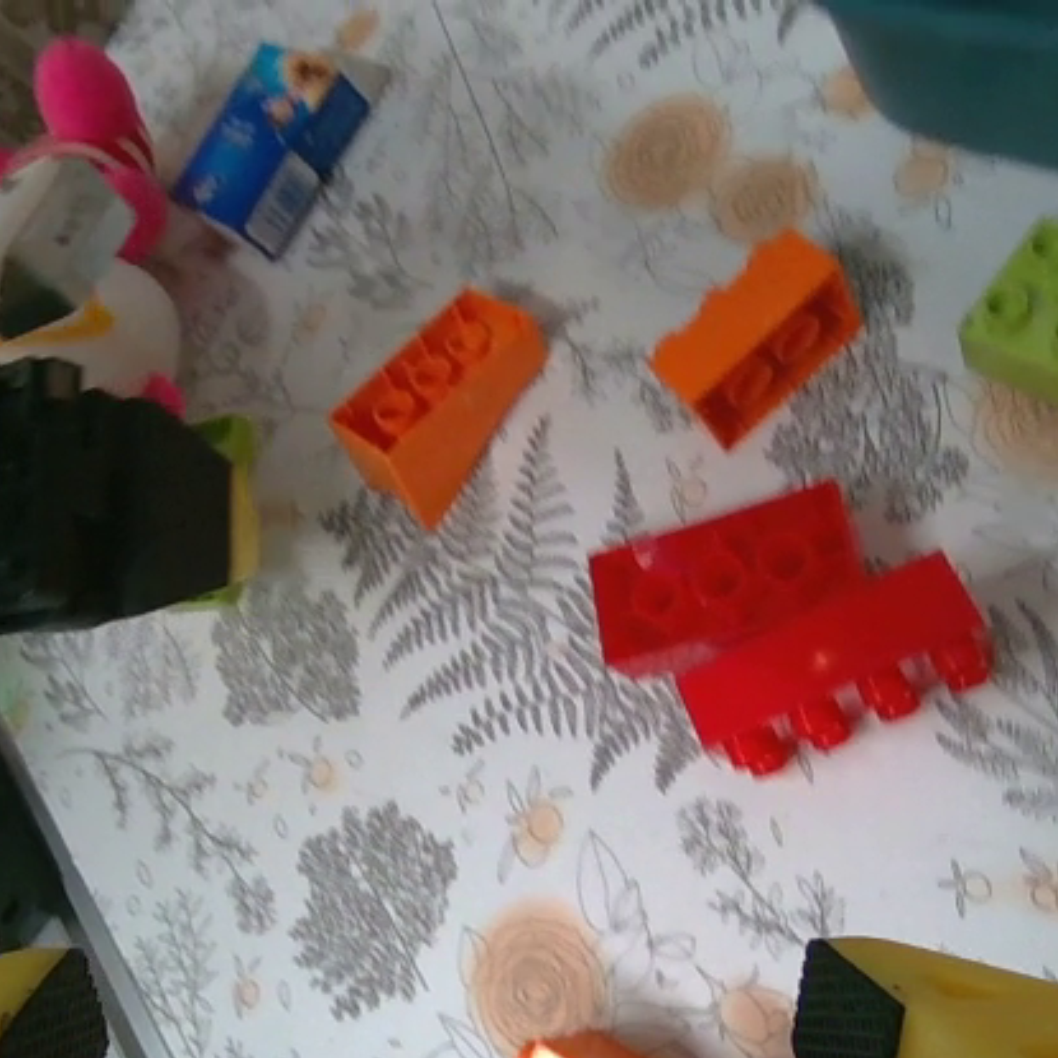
the small orange lego at x=763, y=332 width, estimated:
47 millimeters
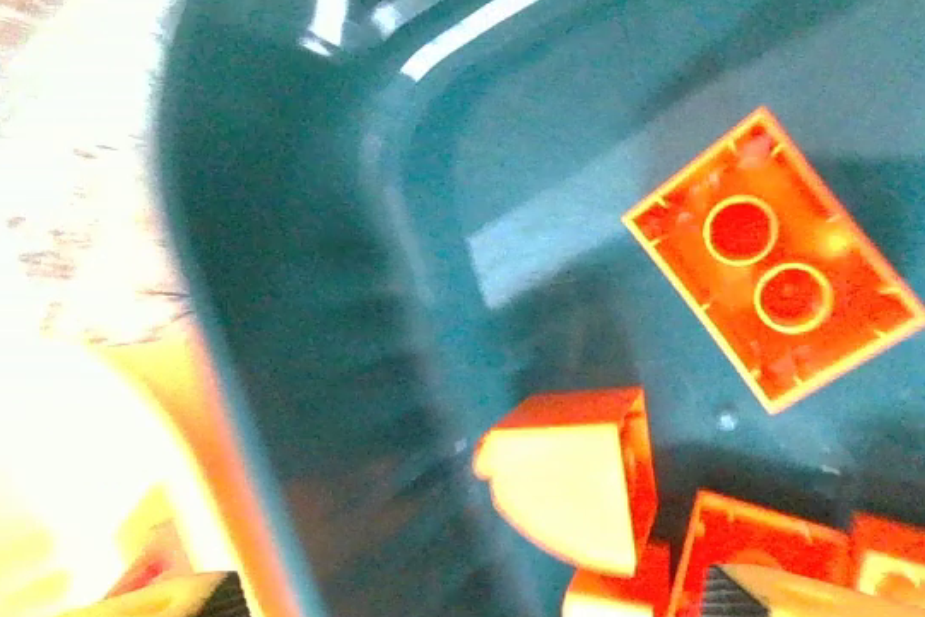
the orange lego at x=792, y=289 width, estimated:
31 millimeters
